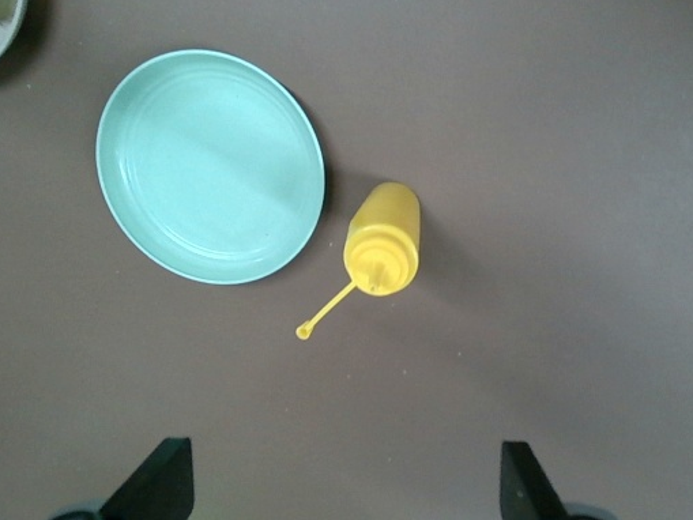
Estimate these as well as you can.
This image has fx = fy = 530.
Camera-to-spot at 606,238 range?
About 0.442 meters.
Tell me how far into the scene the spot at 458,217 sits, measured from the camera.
It's roughly 0.458 meters from the lens.
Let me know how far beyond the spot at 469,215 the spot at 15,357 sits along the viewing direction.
Approximately 0.136 meters.
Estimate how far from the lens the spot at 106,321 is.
Roughly 0.557 meters from the viewpoint.
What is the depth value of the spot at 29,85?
It's 0.483 meters away.
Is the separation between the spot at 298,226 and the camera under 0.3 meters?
no
